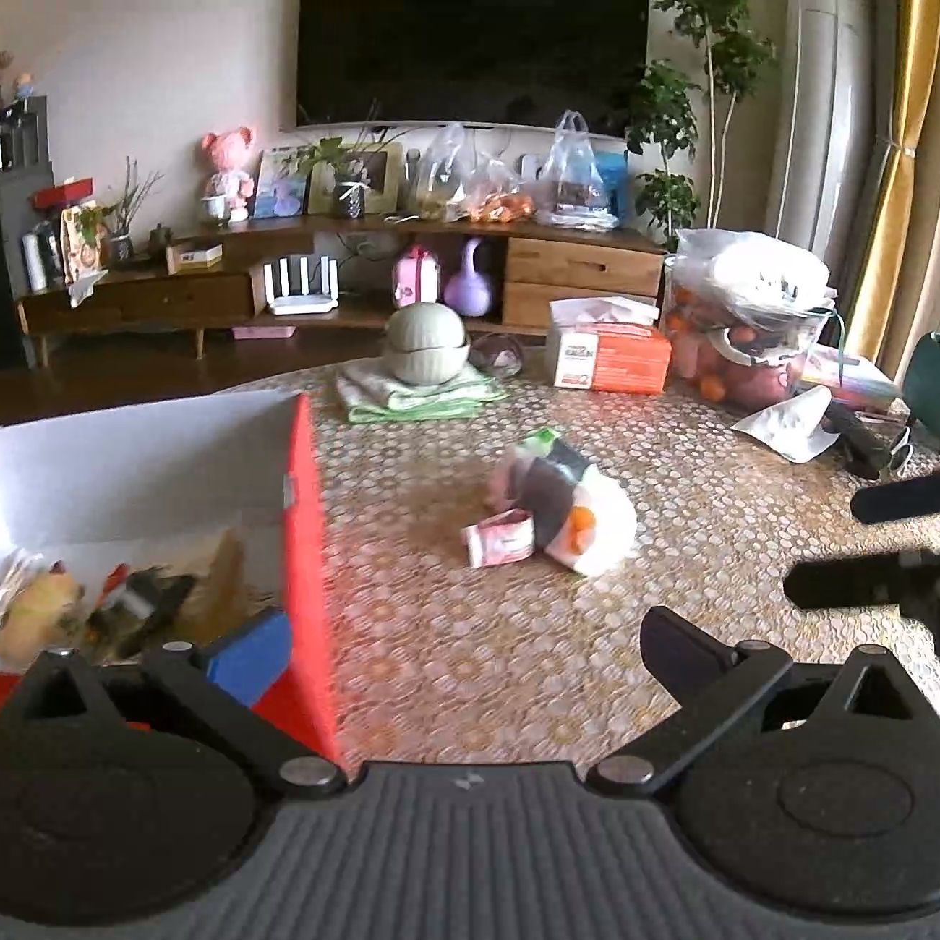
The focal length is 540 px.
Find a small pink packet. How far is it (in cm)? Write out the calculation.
Pixel: (502, 539)
Opposite edges: (465, 547), (533, 531)
Span in the image = √((533 - 465)² + (547 - 531)²) = 70 px
Real span ≈ 4.6 cm
Distance = focal length · real span / span in the image = 540 · 4.6 / 70 = 35.5 cm
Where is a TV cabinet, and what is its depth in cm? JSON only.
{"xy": [364, 312], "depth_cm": 172.1}
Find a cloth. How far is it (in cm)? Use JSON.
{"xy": [416, 400], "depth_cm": 51.9}
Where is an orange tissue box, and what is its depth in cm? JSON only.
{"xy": [609, 355], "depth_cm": 55.3}
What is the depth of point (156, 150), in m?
1.556
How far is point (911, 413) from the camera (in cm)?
59.9
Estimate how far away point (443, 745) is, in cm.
24.7
